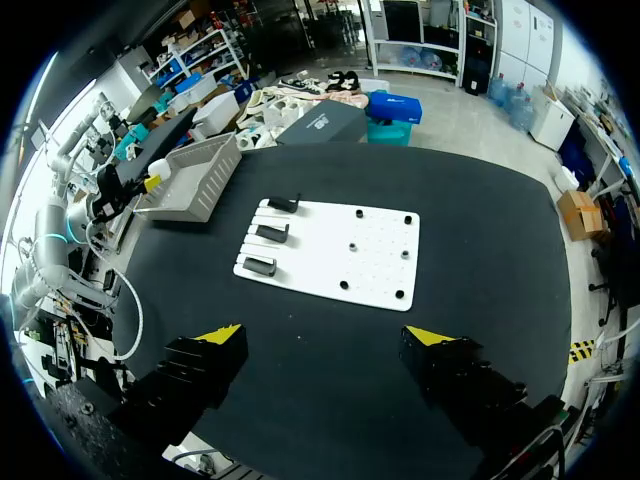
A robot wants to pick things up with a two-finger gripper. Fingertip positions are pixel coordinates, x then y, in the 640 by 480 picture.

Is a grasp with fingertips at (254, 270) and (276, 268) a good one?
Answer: No

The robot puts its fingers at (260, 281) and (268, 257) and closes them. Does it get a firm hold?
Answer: Yes

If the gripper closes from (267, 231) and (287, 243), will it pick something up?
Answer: No

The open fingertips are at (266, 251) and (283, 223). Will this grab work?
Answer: Yes

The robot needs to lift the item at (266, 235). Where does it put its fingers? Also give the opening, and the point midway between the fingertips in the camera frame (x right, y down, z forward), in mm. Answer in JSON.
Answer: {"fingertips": [[272, 248], [280, 226]], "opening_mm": 42, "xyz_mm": [-81, -24, 354]}

